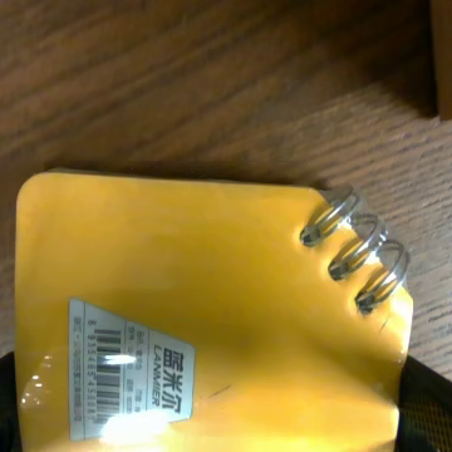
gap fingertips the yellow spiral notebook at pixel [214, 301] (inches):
1
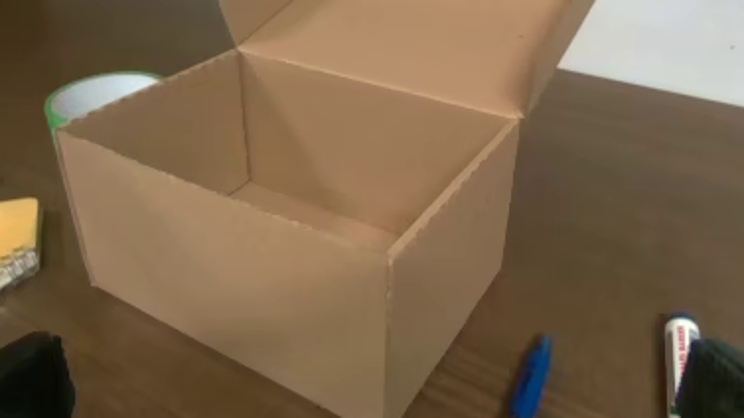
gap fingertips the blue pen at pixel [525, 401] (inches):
9
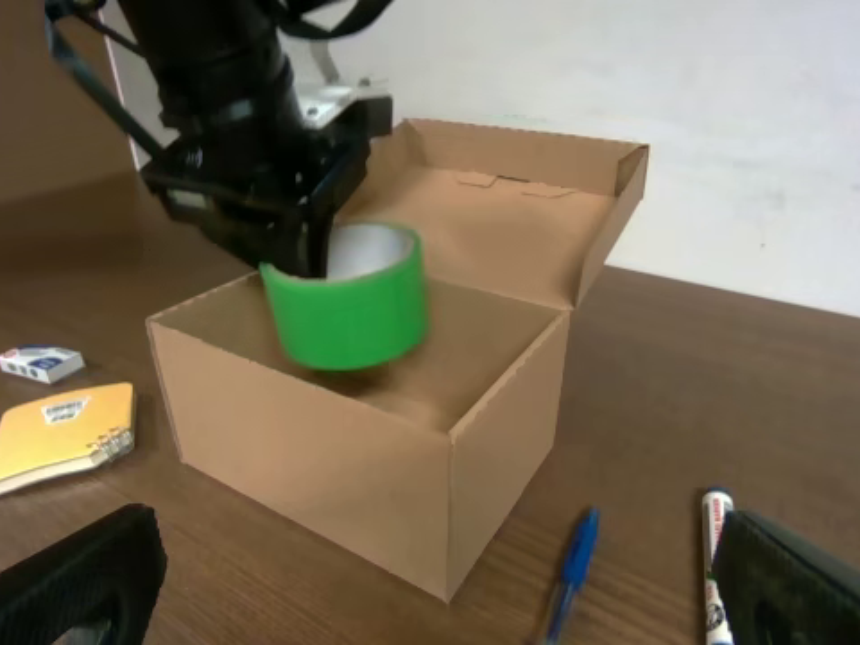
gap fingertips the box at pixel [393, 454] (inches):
6
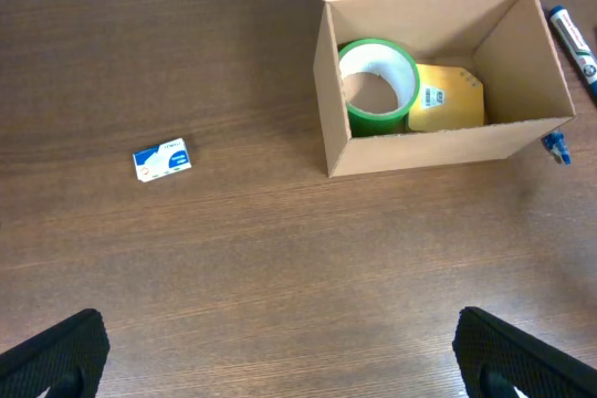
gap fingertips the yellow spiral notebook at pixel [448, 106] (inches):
14
